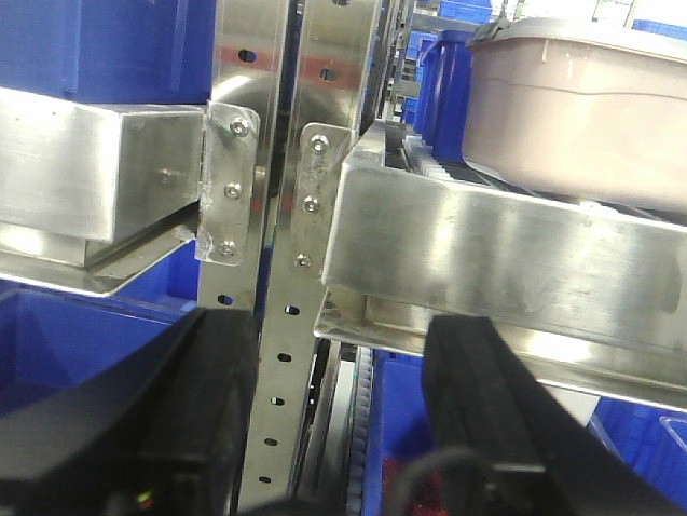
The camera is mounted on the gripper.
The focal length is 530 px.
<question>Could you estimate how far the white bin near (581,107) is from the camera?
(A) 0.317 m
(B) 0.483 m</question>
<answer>B</answer>
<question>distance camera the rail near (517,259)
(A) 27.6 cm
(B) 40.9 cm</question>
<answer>A</answer>
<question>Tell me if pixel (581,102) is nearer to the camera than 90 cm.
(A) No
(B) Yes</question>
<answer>B</answer>
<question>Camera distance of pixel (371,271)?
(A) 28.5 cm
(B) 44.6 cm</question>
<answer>A</answer>
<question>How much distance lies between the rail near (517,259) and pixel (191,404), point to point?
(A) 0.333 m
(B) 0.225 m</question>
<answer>B</answer>
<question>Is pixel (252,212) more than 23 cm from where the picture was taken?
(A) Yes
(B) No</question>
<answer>A</answer>
